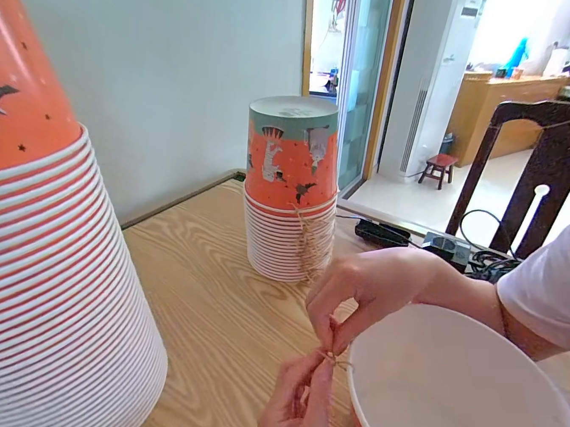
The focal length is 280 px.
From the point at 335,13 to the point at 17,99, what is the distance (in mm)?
2211

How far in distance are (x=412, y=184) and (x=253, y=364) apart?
2.537 metres

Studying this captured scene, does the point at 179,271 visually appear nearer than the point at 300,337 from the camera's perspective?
No

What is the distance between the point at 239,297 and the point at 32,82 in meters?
0.541

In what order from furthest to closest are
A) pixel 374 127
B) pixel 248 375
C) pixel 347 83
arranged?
pixel 374 127
pixel 347 83
pixel 248 375

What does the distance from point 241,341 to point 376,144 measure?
242.2cm

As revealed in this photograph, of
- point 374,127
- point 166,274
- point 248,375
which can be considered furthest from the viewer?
point 374,127

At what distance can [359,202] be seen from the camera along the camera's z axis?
2.482m

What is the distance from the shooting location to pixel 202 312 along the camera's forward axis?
0.437 metres

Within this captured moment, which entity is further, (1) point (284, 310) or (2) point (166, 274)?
(2) point (166, 274)

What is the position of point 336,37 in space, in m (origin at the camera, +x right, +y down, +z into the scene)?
(0.414, -1.400, 2.191)

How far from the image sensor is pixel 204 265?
52.3 centimetres

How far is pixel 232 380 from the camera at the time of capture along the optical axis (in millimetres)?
348

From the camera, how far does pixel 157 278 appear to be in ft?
1.618

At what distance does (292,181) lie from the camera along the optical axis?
391 mm

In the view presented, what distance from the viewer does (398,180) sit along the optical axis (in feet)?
8.369

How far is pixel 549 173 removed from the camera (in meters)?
0.887

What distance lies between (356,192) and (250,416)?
7.485 feet

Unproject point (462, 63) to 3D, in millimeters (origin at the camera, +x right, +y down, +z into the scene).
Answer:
(1414, -1195, 2193)

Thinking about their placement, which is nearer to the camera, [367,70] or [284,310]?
[284,310]

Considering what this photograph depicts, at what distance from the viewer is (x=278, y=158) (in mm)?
374

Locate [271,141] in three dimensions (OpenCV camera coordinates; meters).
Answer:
(-0.018, -0.096, 0.367)

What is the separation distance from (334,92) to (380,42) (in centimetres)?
43.2
